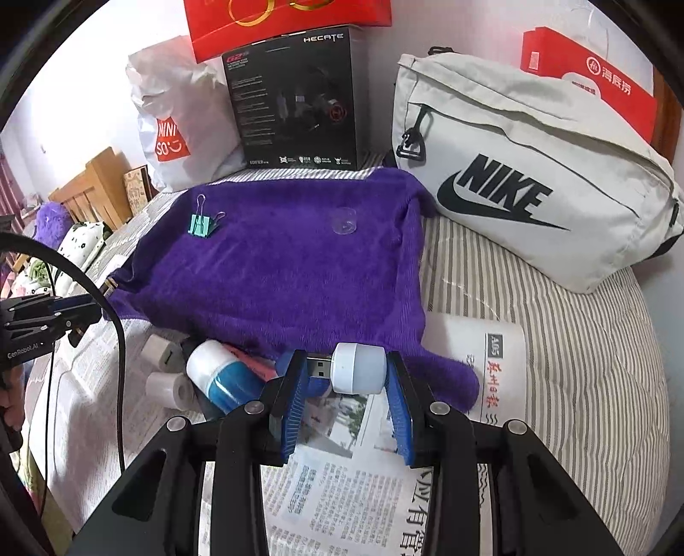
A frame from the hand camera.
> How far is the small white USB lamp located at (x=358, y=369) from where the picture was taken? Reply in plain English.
The depth is 10.6 cm.
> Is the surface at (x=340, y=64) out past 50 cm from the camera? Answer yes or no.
No.
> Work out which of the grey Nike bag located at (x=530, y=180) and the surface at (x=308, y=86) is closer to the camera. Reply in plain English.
That's the grey Nike bag located at (x=530, y=180).
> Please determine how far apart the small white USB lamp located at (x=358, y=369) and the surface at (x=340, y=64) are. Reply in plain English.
About 36.2 cm.
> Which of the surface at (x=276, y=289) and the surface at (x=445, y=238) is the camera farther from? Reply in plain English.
The surface at (x=445, y=238), by depth.
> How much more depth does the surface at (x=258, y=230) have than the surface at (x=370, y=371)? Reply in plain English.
by 18.6 cm
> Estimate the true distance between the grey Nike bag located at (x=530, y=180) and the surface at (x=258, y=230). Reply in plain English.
Just about 29.5 cm.
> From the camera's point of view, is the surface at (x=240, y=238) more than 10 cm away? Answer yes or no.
Yes.
